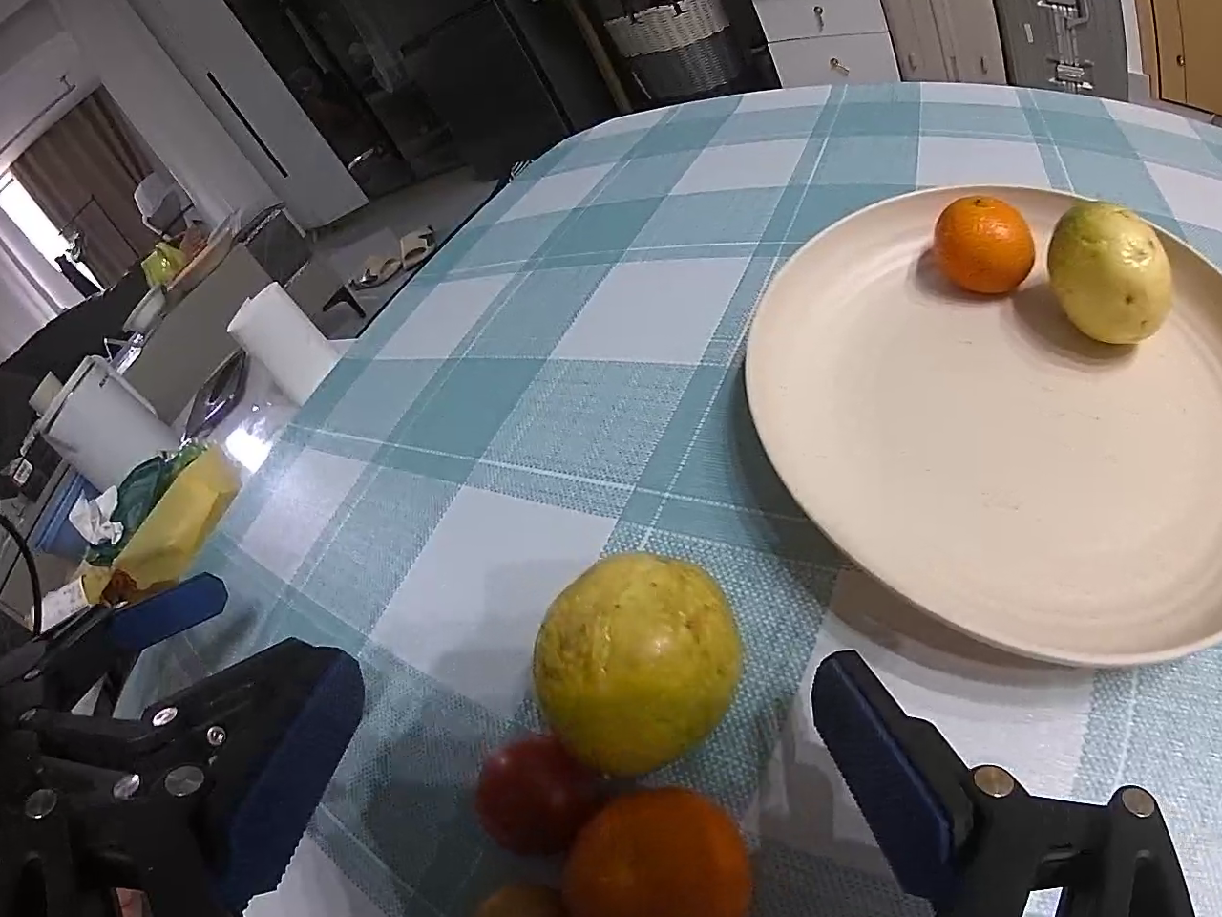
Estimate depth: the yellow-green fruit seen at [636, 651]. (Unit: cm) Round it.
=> It's roughly 11 centimeters from the lens.
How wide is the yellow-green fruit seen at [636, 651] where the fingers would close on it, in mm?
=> Best guess: 46 millimeters.
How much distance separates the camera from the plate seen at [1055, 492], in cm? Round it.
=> 13 centimeters from the camera.
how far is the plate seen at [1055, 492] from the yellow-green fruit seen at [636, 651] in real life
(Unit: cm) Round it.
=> ~13 centimeters
